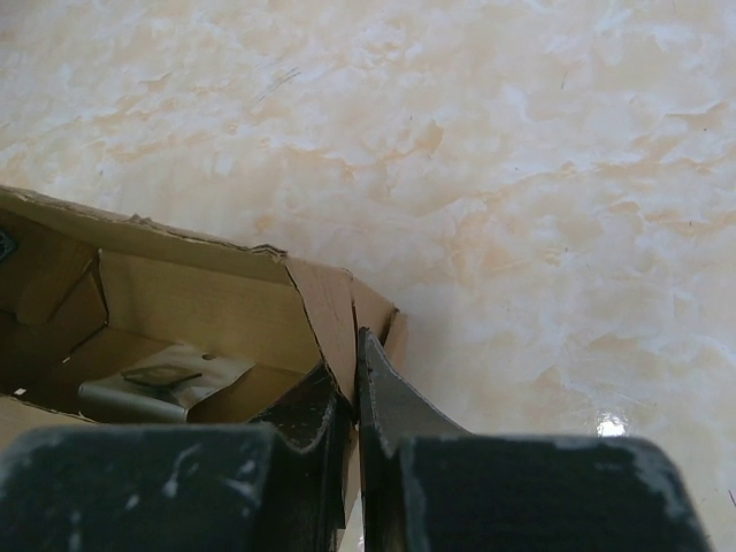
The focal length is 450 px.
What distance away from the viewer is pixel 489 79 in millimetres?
266

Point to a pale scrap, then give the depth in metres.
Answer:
(160, 385), 0.233 metres

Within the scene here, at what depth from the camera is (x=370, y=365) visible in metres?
0.111

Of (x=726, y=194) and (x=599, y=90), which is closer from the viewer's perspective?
(x=726, y=194)

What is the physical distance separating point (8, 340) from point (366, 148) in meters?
0.209

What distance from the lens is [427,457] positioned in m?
0.033

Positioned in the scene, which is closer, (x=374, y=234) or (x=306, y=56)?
(x=374, y=234)

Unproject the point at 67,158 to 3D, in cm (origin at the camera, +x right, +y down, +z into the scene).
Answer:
(-22.5, -9.1, 33.3)

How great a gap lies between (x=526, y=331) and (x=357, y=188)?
0.125 meters

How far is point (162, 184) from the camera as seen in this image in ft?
0.998

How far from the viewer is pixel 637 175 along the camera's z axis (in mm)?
230

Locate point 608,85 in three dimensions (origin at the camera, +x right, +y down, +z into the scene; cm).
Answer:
(13.4, -10.8, 24.7)

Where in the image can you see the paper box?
[185,311]

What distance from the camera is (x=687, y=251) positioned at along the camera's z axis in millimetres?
215

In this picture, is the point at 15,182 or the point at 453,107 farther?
the point at 15,182

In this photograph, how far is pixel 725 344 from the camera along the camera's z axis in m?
0.200

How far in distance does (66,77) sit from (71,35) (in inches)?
1.74

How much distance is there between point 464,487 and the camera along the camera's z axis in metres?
0.031

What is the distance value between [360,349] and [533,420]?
125 mm
